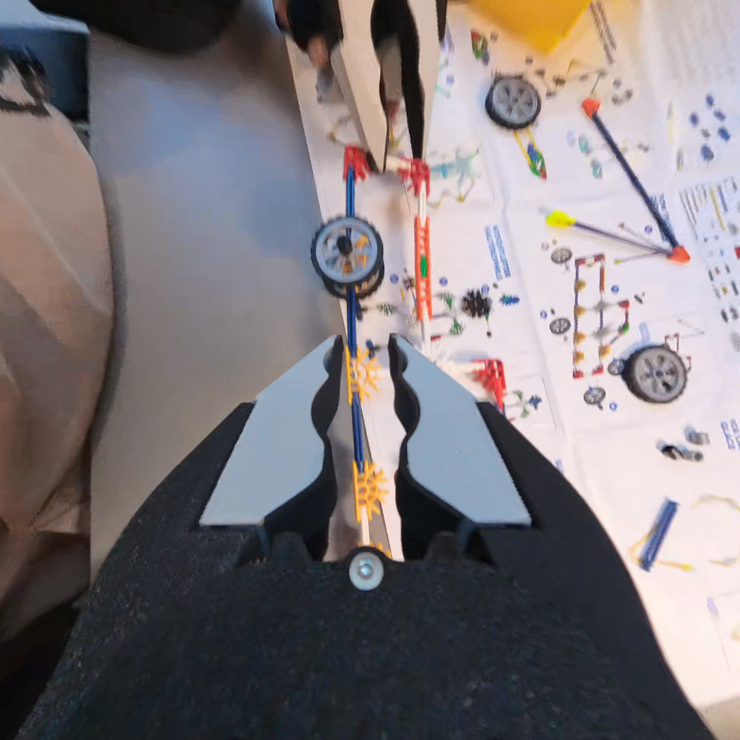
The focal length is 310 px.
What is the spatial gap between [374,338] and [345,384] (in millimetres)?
41

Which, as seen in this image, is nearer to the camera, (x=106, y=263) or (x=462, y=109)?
(x=106, y=263)

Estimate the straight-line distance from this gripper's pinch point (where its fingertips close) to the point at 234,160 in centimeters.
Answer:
20.6

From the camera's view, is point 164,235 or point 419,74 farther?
point 164,235

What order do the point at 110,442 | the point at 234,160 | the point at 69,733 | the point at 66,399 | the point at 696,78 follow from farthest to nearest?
the point at 696,78
the point at 234,160
the point at 110,442
the point at 66,399
the point at 69,733

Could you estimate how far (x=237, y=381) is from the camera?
8.94 inches

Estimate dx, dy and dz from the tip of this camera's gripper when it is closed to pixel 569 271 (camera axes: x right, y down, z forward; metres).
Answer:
(0.159, -0.064, 0.095)

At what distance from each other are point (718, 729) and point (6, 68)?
62.4 centimetres

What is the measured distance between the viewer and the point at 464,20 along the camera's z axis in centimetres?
26.5

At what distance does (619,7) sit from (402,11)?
241 mm

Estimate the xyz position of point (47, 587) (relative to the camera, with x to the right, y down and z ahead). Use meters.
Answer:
(-0.237, 0.160, 0.229)

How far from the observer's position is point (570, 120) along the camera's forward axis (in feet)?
0.853

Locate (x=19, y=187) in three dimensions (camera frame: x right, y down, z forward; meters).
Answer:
(-0.199, -0.104, 0.177)

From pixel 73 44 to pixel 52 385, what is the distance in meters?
0.360

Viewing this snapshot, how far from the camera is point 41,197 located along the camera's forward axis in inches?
7.39

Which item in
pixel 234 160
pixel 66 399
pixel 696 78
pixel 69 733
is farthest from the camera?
pixel 696 78

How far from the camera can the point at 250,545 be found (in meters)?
0.059

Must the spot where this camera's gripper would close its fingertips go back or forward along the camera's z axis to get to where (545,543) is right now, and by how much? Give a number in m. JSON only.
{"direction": "back", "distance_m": 0.093}

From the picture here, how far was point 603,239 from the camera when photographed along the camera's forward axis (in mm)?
251

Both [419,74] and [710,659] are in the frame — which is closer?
[419,74]

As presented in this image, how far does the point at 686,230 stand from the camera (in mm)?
253

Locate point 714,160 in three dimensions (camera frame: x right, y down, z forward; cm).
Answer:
(29.1, -17.6, 26.2)

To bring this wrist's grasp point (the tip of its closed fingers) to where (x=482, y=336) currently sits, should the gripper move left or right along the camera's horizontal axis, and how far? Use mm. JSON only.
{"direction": "right", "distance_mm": 87}

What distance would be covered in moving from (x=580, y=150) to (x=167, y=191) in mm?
334

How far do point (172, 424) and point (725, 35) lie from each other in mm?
566

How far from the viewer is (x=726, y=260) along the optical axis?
9.99 inches

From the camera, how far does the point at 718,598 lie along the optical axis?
0.224 meters
